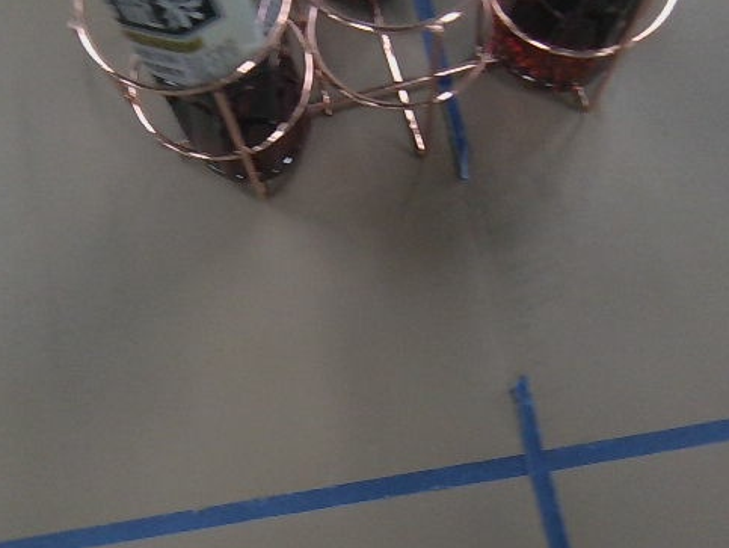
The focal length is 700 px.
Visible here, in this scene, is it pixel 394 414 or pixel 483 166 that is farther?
pixel 483 166

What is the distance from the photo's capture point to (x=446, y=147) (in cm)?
37.4

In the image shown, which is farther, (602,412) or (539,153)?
(539,153)

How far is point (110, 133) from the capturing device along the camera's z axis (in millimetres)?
388

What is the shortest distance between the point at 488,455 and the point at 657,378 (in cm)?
8.7

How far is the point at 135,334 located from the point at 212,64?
160 millimetres

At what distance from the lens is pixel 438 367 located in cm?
34.5

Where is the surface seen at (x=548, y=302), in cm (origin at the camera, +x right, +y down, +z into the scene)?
(9.0, 1.4, 35.0)

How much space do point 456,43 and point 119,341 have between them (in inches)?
9.43

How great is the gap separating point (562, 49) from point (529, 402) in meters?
0.165

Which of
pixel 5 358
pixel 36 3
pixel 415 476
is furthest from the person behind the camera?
pixel 36 3

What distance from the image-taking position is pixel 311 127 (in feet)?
1.251

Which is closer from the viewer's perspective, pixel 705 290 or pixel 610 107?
pixel 705 290

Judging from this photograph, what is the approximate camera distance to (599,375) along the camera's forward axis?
33.9 cm

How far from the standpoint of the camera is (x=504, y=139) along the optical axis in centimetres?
37.3

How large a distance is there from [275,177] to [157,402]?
0.433ft

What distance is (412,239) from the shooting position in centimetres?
36.2

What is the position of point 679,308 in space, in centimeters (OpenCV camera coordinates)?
(15.1, 1.7, 34.5)

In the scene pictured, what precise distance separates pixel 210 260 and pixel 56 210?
0.093 metres

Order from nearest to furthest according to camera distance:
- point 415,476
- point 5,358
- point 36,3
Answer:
point 415,476 → point 5,358 → point 36,3

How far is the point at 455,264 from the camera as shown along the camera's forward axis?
357 millimetres

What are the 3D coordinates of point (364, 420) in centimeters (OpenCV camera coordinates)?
(0.0, 7.2, 34.0)

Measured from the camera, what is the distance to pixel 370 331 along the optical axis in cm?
35.1
